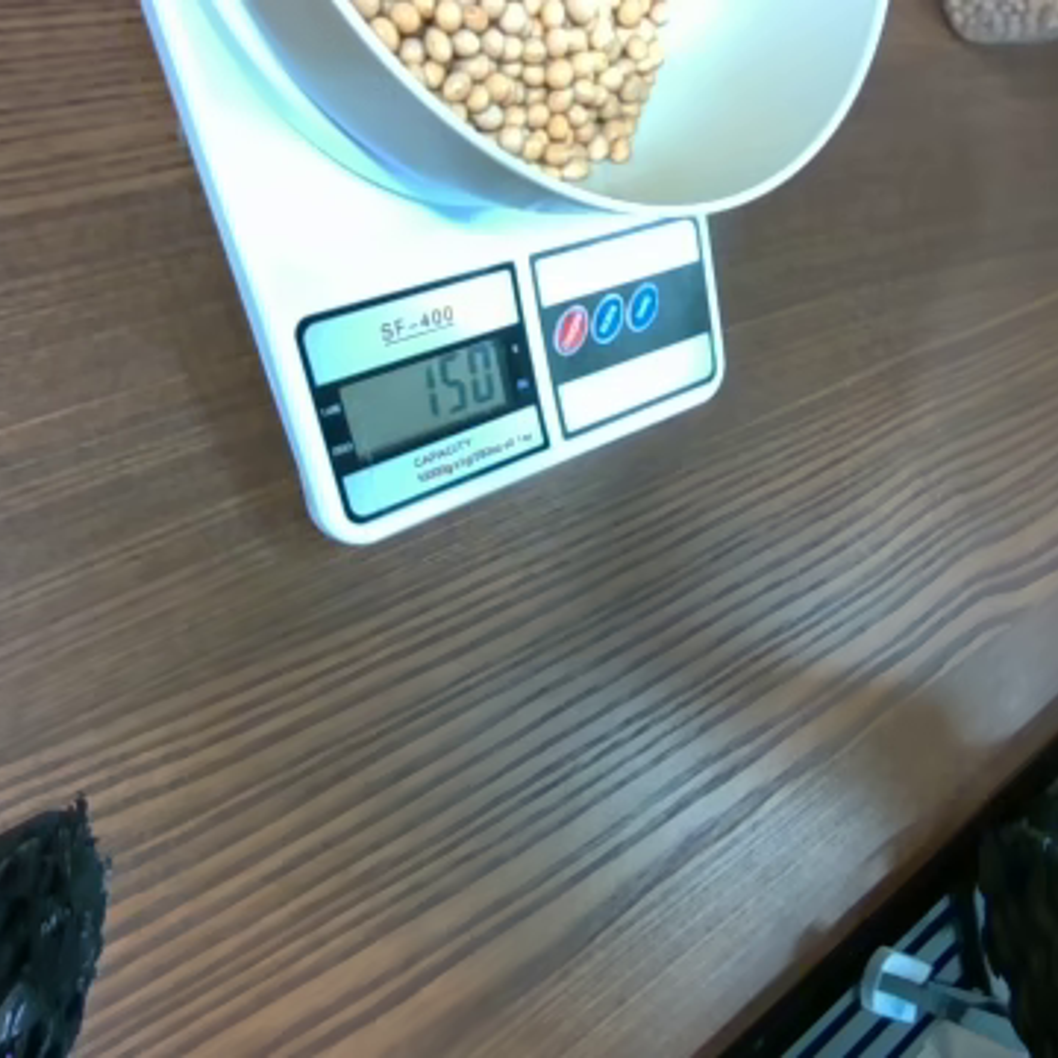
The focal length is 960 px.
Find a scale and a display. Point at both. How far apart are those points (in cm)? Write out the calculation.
Scale: at (489, 336), depth ≈ 26.7 cm
Display: at (430, 395), depth ≈ 25.9 cm
Offset across the image ≈ 2.3 cm
Depth offset = 26.7 − 25.9 = 0.8 cm
Distance = √(offset across the image² + depth offset²) = √(2.3² + 0.8²) = 2.4 cm
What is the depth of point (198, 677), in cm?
24.7
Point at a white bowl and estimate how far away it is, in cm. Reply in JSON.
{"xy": [771, 57], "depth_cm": 24.2}
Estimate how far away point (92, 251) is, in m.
0.23
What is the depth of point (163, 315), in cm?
23.5
